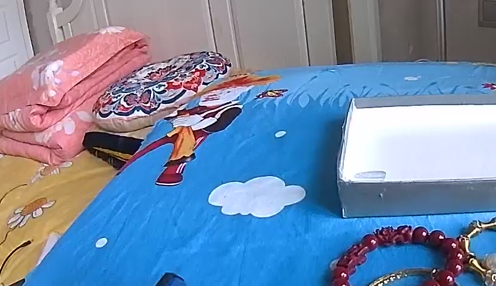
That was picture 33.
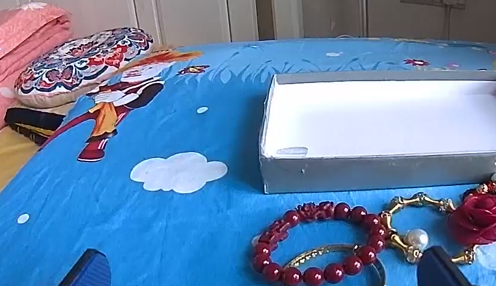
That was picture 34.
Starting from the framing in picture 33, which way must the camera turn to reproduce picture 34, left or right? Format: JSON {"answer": "right"}
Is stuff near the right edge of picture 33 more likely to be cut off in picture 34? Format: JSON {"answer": "no"}
